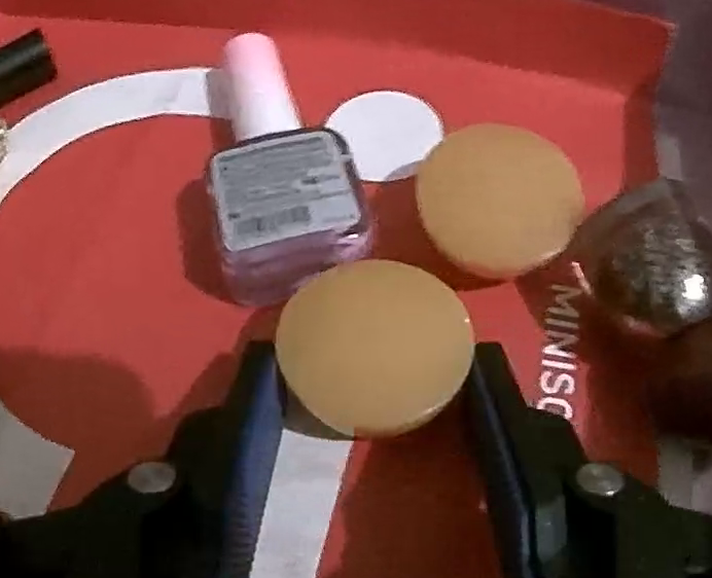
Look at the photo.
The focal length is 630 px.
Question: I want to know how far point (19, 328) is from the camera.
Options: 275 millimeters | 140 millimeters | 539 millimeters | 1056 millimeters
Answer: 140 millimeters

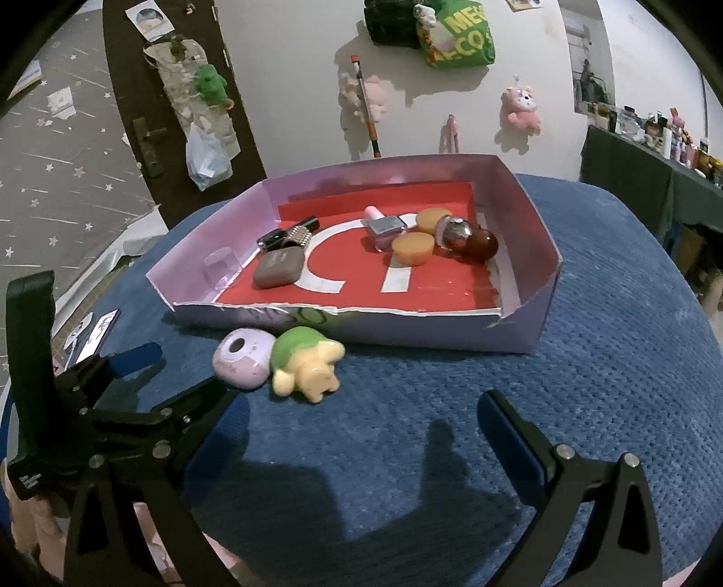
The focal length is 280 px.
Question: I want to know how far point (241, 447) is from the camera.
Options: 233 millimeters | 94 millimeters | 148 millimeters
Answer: 148 millimeters

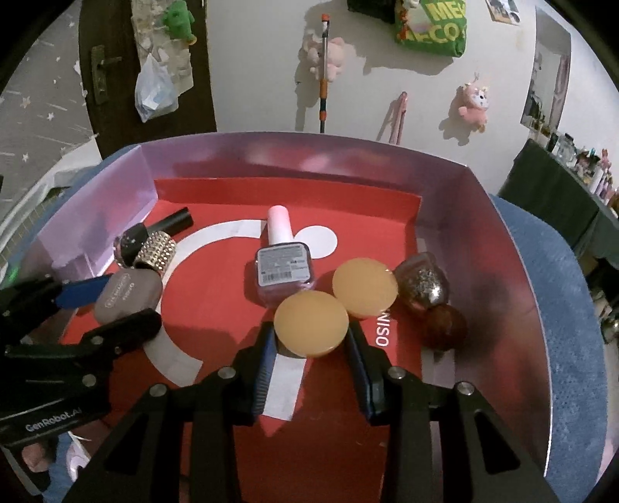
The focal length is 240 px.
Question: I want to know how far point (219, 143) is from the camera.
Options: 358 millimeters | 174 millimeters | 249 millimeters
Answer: 174 millimeters

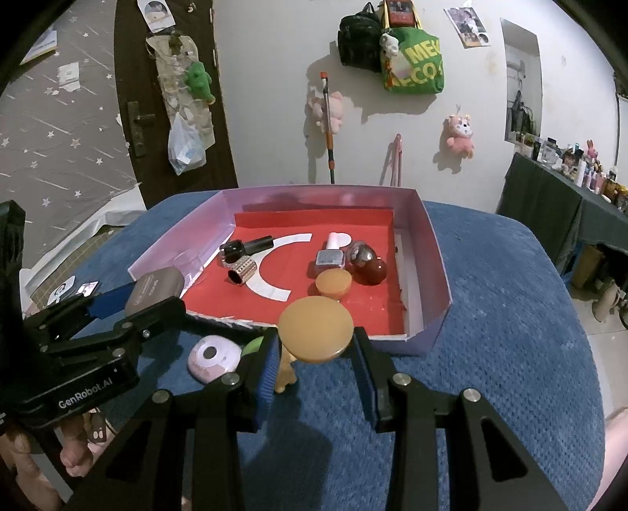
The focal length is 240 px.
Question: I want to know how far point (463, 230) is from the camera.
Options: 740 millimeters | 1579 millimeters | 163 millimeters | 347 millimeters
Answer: 347 millimeters

